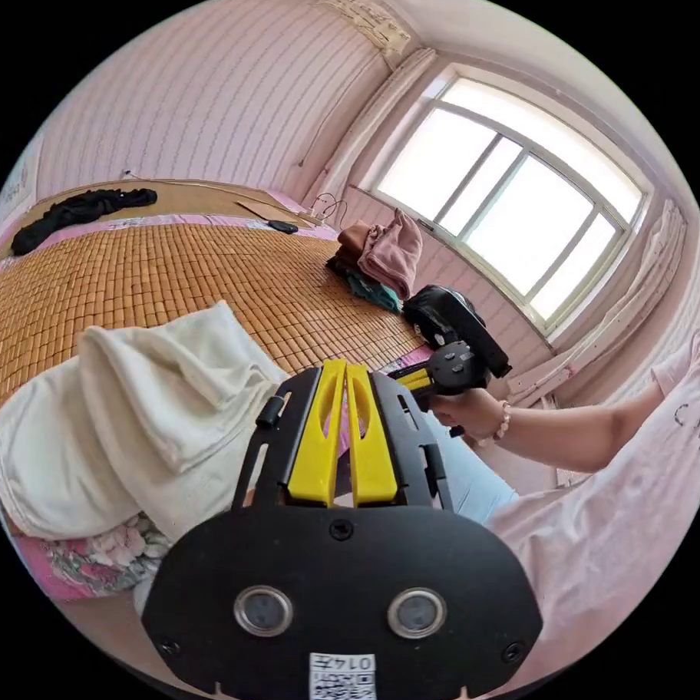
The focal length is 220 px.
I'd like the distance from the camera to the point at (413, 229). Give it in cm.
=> 99.8 centimeters
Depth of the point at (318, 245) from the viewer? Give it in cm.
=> 129.7 centimeters
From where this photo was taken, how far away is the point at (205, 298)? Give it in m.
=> 0.527 meters
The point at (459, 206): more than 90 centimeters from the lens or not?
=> Yes
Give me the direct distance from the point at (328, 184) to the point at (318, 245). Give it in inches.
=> 59.2 inches
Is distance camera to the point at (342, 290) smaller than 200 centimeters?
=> Yes
